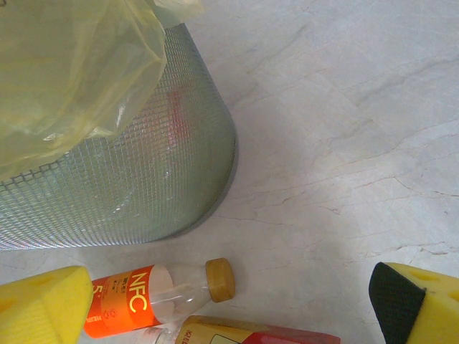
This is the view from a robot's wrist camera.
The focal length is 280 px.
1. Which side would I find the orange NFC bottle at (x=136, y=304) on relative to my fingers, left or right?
left
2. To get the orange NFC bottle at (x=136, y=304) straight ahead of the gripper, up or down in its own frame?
down
